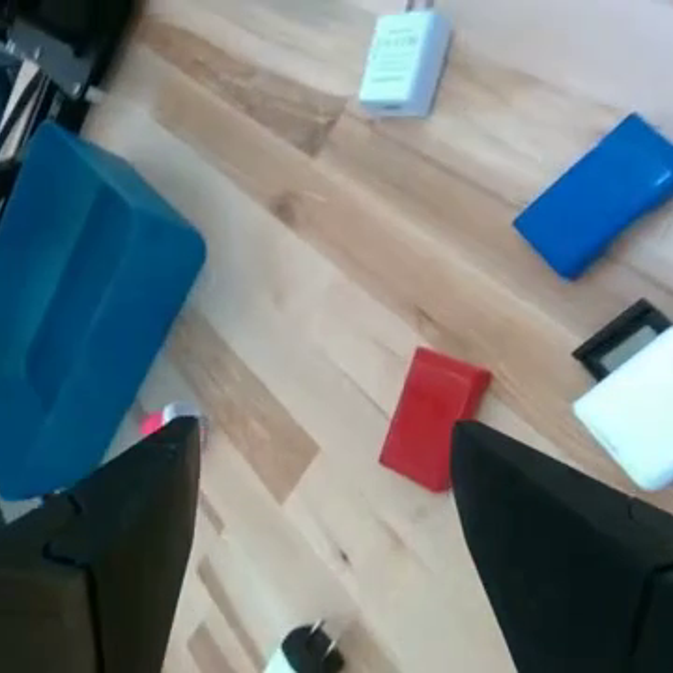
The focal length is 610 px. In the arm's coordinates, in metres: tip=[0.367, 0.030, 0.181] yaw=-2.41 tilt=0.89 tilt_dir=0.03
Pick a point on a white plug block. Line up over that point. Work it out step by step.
White plug block: pixel (672, 404)
Going straight down, the gripper lands at: (590, 443)
Error right in the picture: about 0.026 m
Error up in the picture: about 0.013 m
Picture right, in the arm's axes = (cos(yaw), sin(yaw)) = (cos(-2.41), sin(-2.41)) = (-0.744, -0.668)
Picture up, in the arm's axes = (-sin(yaw), cos(yaw)) = (0.668, -0.744)
Move = error right * picture right + error up * picture up = 0.026 * (-0.744, -0.668) + 0.013 * (0.668, -0.744) = (-0.011, -0.027) m
New position = tip + move = (0.367, 0.030) + (-0.011, -0.027) = (0.356, 0.003) m
Length of the move = sqrt((-0.011)^2 + (-0.027)^2) = 0.029 m
Lined up before moving (within 0.02 m)? 0.029 >= 0.02, so no
